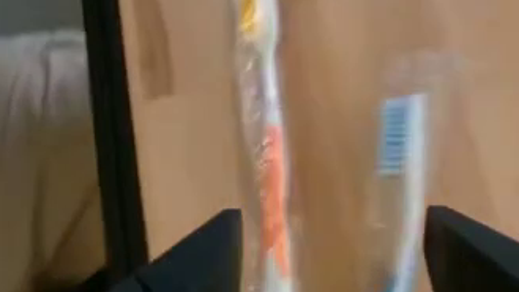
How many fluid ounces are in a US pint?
There are 16 US fluid ounces in a US pint.
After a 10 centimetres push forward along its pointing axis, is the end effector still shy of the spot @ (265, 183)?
Nope.
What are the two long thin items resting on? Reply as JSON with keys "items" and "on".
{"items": "two long thin items", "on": "brown surface"}
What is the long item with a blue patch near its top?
It looks like a thin white and blue item in clear wrapping, though it is too blurry to name for sure.
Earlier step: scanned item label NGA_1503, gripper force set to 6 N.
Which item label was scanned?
The scanned item label was NGA_1503.
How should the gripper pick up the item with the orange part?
Gently, across its narrow width.
